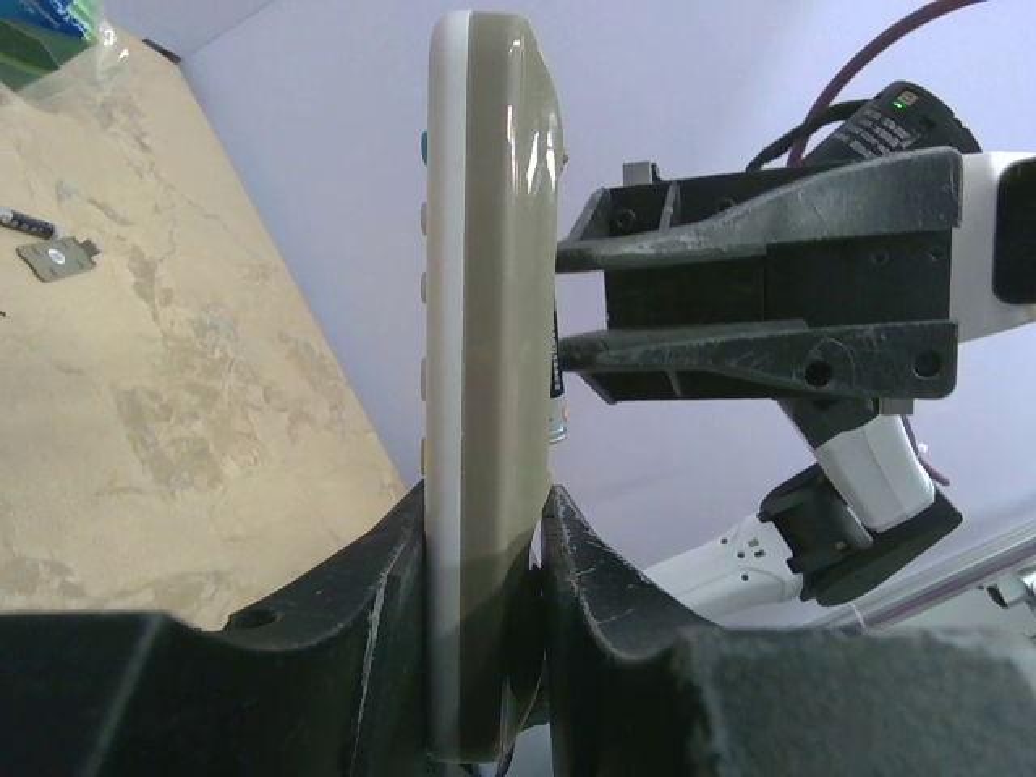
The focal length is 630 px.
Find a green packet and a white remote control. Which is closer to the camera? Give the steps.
Green packet: pixel (44, 33), depth ≈ 42.7 cm
White remote control: pixel (494, 122), depth ≈ 9.5 cm
Depths: 9.5 < 42.7
Closer to the camera: white remote control
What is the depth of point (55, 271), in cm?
39.8
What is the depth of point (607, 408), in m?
0.798
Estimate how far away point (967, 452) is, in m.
0.739
